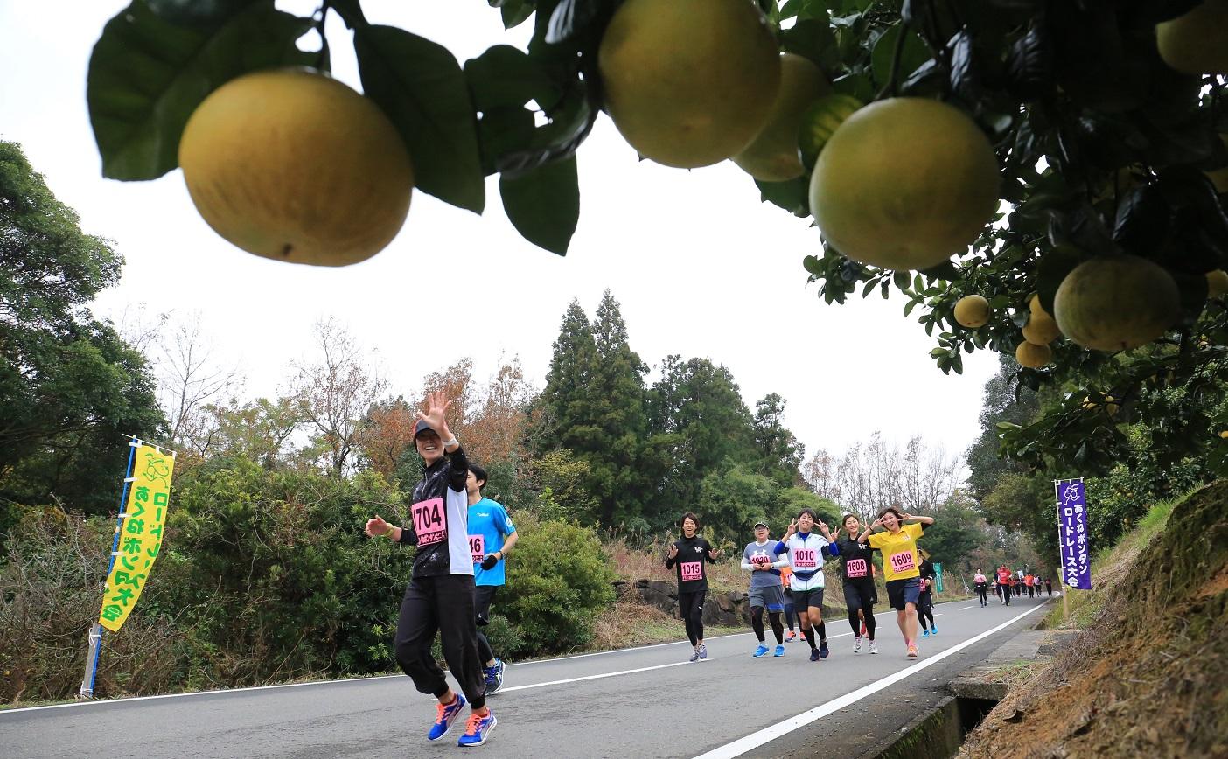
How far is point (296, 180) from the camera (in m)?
0.517
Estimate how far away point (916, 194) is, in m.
0.591
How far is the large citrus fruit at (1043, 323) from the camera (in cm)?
159.5
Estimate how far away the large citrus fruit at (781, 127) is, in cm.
82.6
